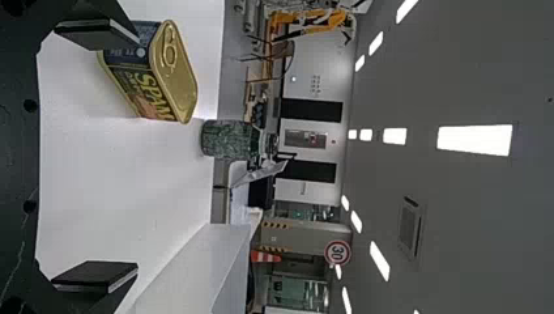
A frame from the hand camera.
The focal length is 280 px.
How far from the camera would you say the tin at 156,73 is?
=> 0.23 m
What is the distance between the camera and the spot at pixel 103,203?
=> 0.25 m
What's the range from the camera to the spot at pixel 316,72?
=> 8.55 m
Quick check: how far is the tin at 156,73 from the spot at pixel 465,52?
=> 4.06 m
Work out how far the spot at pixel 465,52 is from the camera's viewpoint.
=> 3.34 m
